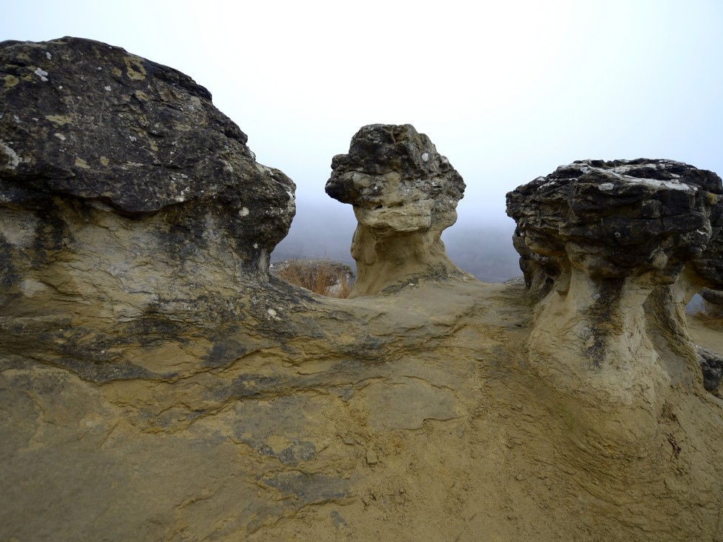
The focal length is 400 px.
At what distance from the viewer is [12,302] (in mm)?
1644

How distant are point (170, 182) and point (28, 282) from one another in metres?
0.74

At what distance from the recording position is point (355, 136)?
3621 millimetres

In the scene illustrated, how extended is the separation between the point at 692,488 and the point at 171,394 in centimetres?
285

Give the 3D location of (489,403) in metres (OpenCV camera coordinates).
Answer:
(0.80, 0.83, 2.47)

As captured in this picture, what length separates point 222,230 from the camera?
2.10m

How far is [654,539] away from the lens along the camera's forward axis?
2087 mm

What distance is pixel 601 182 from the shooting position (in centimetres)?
205

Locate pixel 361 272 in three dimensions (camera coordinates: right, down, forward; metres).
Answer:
(0.00, 0.02, 4.68)

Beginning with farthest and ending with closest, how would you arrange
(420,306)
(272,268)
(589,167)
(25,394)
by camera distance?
(272,268) > (420,306) > (589,167) > (25,394)

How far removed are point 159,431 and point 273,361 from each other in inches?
24.2

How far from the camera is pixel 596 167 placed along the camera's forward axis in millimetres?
2460

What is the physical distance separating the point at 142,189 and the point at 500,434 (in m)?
2.37

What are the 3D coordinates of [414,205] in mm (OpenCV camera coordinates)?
(503, -615, 3780)

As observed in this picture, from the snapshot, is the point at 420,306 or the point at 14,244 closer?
the point at 14,244

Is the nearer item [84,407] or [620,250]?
[84,407]

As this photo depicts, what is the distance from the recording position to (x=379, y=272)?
4282mm

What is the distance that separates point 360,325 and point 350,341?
14cm

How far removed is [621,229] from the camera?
6.67ft

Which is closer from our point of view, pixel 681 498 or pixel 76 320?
pixel 76 320

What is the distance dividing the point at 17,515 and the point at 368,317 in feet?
5.91

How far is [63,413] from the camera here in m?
1.63

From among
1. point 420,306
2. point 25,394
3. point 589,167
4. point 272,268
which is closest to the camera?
point 25,394
